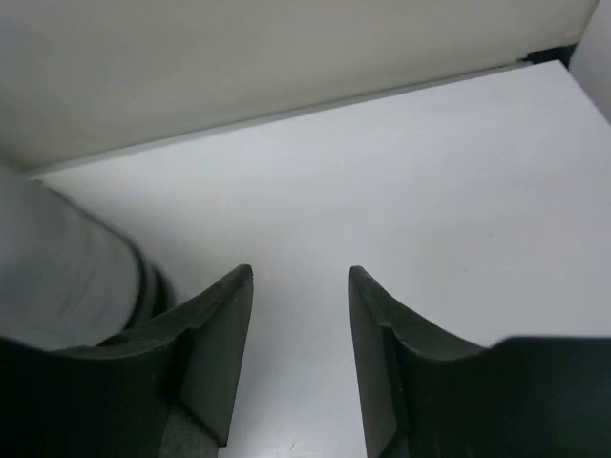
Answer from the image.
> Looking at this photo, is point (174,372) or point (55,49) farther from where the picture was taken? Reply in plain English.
Point (55,49), it's more distant.
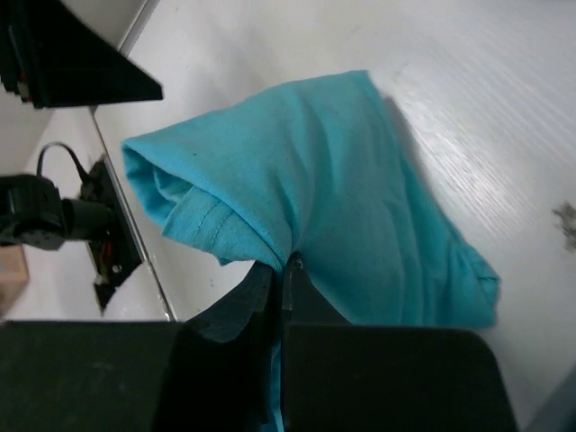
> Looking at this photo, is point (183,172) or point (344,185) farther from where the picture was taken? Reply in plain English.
Point (344,185), it's more distant.
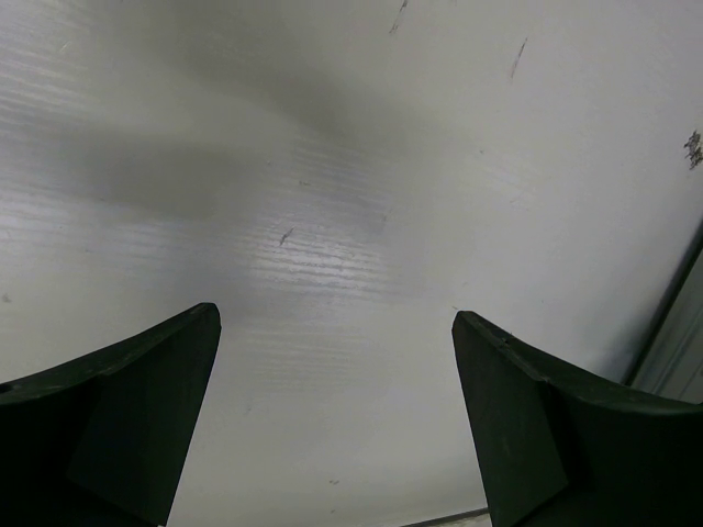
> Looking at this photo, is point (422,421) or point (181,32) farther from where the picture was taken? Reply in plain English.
Point (422,421), it's more distant.
